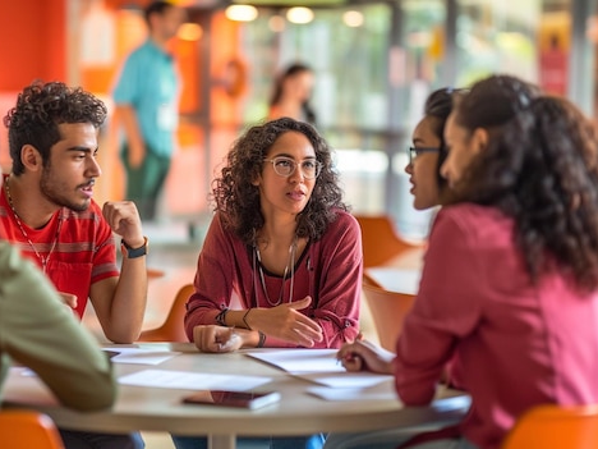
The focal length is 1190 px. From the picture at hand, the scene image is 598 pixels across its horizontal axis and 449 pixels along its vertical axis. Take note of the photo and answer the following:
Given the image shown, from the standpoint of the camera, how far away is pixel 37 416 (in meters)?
1.95

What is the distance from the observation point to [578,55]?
31.7 feet

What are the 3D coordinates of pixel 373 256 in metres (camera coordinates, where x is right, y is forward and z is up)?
(0.36, 5.71, -0.15)

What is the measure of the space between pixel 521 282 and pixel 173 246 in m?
7.90

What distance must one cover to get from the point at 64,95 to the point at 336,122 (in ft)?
29.5

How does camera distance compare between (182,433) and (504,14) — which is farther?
(504,14)

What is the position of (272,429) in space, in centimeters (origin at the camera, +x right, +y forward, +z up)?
(-5, 222, -38)

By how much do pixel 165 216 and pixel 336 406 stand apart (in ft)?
33.8

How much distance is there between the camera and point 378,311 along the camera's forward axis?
12.8 feet

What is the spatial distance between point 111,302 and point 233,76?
398 inches

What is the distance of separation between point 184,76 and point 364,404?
11240mm

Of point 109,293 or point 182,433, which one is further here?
point 109,293

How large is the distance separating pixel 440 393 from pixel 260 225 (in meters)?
1.12

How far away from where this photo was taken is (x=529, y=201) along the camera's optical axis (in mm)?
2251

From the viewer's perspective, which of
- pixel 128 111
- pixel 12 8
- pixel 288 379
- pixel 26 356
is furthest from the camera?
pixel 12 8

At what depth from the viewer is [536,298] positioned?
2.22 m

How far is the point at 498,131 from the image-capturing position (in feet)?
7.53

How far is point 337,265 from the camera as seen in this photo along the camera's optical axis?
3.30m

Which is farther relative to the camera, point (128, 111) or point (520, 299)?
point (128, 111)

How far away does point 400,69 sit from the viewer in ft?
37.6

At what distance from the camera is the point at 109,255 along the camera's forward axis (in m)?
3.30

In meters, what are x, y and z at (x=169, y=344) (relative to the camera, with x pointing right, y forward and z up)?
(-0.33, 2.99, -0.30)

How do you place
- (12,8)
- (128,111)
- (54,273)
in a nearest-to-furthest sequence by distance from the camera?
(54,273) < (128,111) < (12,8)
